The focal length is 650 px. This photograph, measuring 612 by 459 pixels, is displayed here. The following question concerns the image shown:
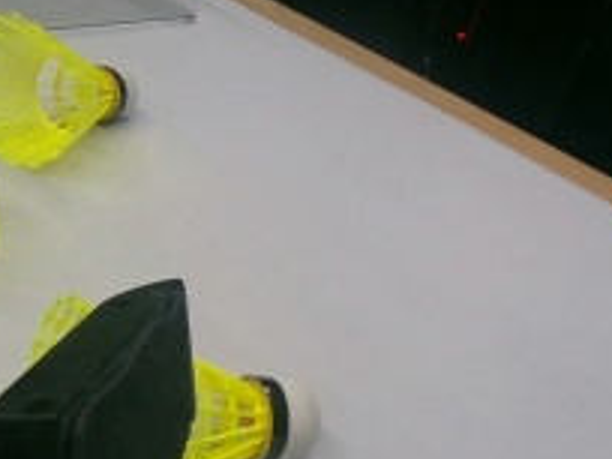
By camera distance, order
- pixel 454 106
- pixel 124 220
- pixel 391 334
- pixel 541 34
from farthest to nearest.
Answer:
pixel 541 34 → pixel 454 106 → pixel 124 220 → pixel 391 334

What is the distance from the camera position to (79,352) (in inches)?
2.99

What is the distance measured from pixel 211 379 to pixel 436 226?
193 mm

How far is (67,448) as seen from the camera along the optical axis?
6.3 cm

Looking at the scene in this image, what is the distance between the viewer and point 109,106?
33.8 centimetres

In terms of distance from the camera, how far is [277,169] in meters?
0.357

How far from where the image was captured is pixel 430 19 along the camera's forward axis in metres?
1.982

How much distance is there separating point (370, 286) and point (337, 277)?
0.050ft

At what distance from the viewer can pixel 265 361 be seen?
0.782 feet

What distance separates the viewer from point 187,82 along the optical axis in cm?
42.1

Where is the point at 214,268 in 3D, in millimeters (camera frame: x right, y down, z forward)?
(-37, 17, 276)

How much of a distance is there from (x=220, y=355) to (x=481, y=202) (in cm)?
20.4

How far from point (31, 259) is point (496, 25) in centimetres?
191.4

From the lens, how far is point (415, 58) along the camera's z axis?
1.946 metres

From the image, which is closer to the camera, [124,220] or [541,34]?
[124,220]

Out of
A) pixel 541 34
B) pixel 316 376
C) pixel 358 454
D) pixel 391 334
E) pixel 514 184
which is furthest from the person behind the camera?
pixel 541 34

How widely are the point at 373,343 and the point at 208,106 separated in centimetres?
20.2

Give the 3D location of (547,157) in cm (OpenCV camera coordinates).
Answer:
(19.0, -5.7, 49.8)

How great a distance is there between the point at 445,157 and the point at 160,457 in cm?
36.2

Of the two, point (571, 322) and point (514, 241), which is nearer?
point (571, 322)

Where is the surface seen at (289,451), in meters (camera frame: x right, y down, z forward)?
(-0.005, 0.065, 0.189)

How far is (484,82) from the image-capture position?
1.974 metres

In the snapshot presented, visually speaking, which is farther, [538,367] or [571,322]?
[571,322]
